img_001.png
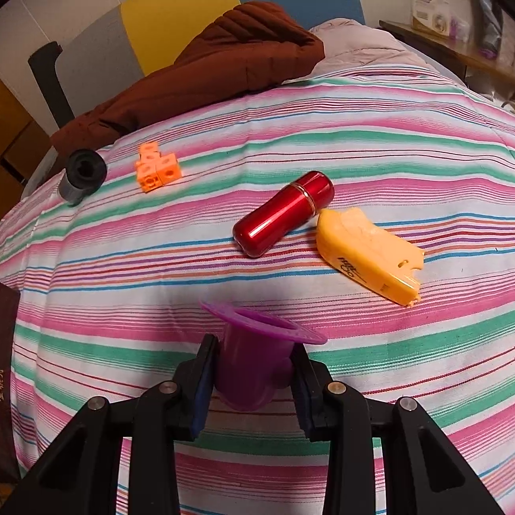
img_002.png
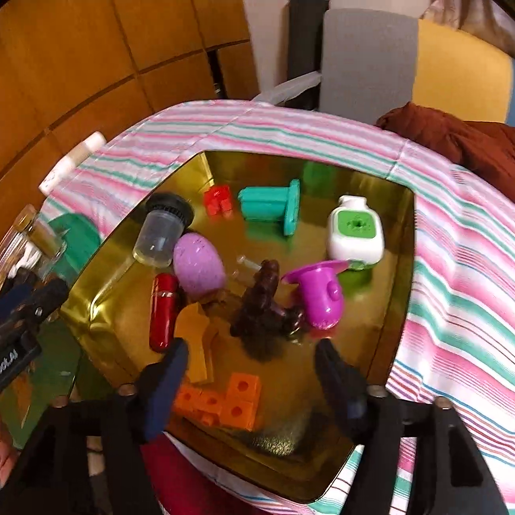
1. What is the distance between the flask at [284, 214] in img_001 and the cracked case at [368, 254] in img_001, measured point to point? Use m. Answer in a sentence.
The distance separating the flask at [284, 214] in img_001 and the cracked case at [368, 254] in img_001 is roughly 0.054 m.
